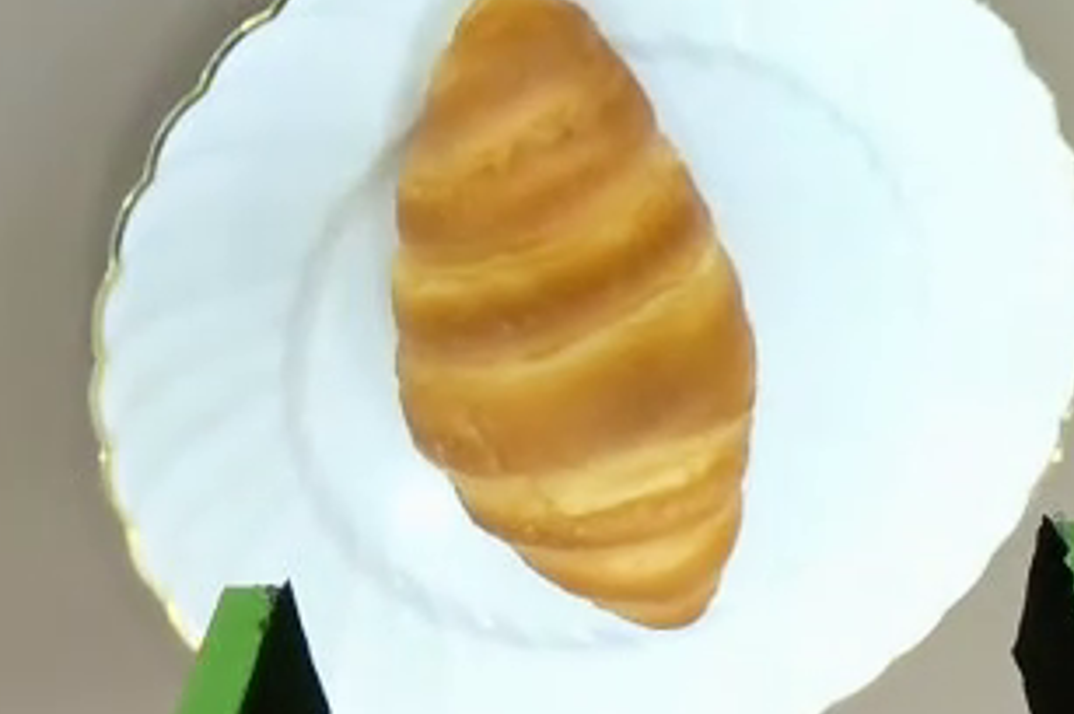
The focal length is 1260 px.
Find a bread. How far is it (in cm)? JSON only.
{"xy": [568, 302], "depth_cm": 22.2}
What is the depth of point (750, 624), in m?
0.307
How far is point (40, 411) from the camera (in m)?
0.251
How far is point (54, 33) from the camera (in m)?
0.225
